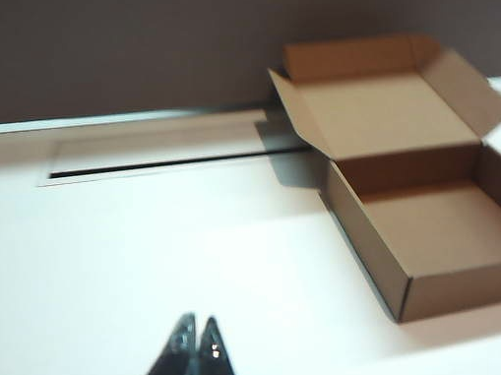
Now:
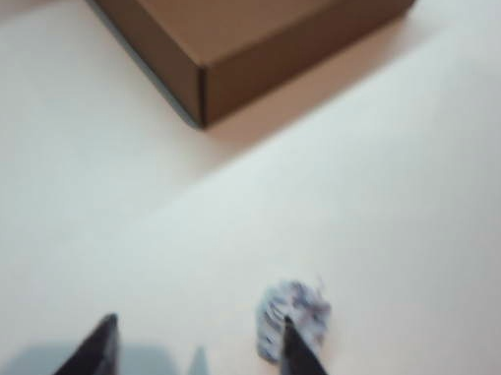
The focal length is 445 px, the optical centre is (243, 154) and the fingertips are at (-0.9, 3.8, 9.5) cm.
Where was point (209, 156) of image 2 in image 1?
[400, 344]
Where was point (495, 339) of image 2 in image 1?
out of view
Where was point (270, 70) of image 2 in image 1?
[456, 296]
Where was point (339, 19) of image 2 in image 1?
out of view
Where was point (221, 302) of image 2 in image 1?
out of view
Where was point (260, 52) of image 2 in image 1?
[451, 280]
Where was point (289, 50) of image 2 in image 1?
[473, 286]
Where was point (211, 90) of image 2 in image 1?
[411, 296]
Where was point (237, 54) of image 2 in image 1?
[435, 276]
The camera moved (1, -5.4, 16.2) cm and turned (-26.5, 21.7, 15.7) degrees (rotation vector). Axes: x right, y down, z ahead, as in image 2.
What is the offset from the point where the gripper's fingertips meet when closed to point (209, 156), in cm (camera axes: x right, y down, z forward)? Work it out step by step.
In image 1: (400, 344)
Lens distortion: small
Without the rotation = (400, 344) rotated by (26.5, -21.7, -15.7) degrees = (233, 102)
Parallax in y = 102 - 156 = -54 px
Pixels from centre = 102 - 154 = -52 px
Depth = (focal length * move down - pixels from centre * move ahead) / parallax = (445 * (-5.4) - (-52) * 16.2) / (-54) = (-2403 - (-842.4)) / (-54) = -1560.6 / (-54) = 28.9 cm
Right of the camera = (x - centre x) * depth / focal length = (209 - 243) * 28.9 / 445 = -2.2 cm
Down from the camera = (y - centre y) * depth / focal length = (156 - 154) * 28.9 / 445 = 0.1 cm
Offset = (right, down, depth) - fingertips = (-2.2, 0.1, 28.9) - (-0.9, 3.8, 9.5) = (-1.3, -3.7, 19.4) cm
Would closing now pinch that exact spot? no
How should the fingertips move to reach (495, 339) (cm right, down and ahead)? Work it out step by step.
In image 1: out of view, so can't triangulate
Depth: about 23.7 cm
Right of the camera: about 13.3 cm
Down from the camera: about 9.7 cm
Offset = (right, down, depth) - fingertips = (13.3, 9.7, 23.7) - (-0.9, 3.8, 9.5) = (14.2, 5.9, 14.2) cm
Would closing now pinch that exact spot? no
